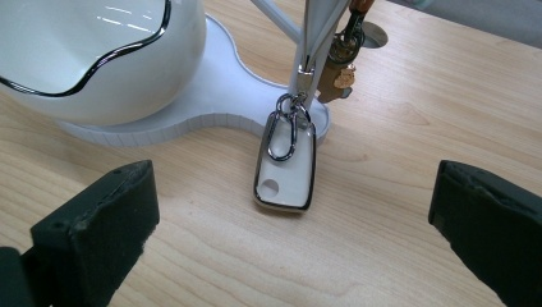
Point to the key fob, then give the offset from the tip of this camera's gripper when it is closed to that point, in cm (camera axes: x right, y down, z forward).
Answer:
(285, 168), offset (0.2, 0.4, 7.8)

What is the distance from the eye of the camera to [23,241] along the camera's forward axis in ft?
0.55

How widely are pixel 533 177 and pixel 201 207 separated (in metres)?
0.27

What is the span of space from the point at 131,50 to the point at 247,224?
0.12 metres

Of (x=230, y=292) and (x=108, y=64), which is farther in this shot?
(x=230, y=292)

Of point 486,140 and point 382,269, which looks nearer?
point 382,269

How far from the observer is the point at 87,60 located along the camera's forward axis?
0.22 meters

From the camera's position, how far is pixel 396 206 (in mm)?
204

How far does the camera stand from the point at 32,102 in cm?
14.7

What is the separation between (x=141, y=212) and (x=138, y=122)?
0.479ft

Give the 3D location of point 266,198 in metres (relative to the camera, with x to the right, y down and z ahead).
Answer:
(-0.003, 0.030, 0.184)

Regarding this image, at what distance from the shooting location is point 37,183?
0.19m

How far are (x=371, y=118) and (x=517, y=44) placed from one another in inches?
9.53

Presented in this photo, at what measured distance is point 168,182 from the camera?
198mm

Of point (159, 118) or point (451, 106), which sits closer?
point (159, 118)

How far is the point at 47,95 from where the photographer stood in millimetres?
143

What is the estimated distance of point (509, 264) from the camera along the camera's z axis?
64mm

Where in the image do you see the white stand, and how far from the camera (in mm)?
(224, 96), 226 mm

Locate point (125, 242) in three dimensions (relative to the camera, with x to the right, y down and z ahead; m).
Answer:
(-0.037, 0.023, 0.071)
